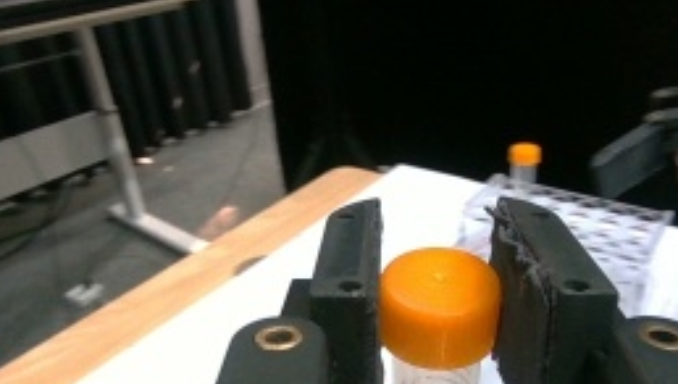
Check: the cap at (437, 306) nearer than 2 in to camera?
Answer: No
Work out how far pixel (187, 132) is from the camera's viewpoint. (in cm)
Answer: 261.0 cm
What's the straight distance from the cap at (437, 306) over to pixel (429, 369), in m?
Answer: 0.011 m
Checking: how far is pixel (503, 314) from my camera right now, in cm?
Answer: 9.0 cm
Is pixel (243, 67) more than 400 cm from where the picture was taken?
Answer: No
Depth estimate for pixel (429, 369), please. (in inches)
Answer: 3.5 in
